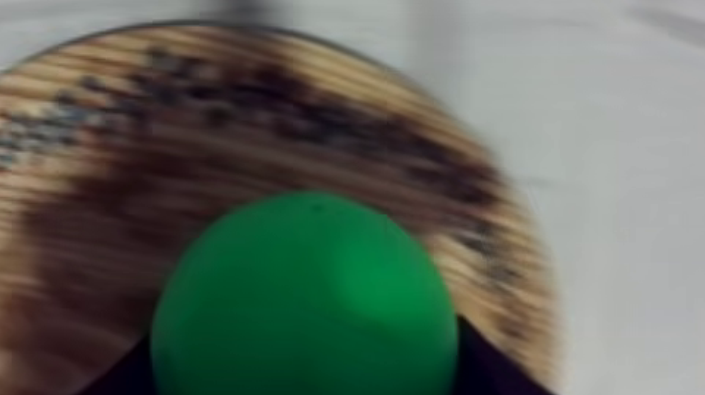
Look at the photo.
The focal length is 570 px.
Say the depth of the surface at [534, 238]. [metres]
0.218 metres
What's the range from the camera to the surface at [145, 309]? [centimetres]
19.1 centimetres
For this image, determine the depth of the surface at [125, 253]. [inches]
7.3 inches
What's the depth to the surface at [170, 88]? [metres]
0.173 metres
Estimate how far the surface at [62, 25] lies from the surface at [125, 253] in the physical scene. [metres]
0.080 metres
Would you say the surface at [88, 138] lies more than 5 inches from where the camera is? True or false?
true
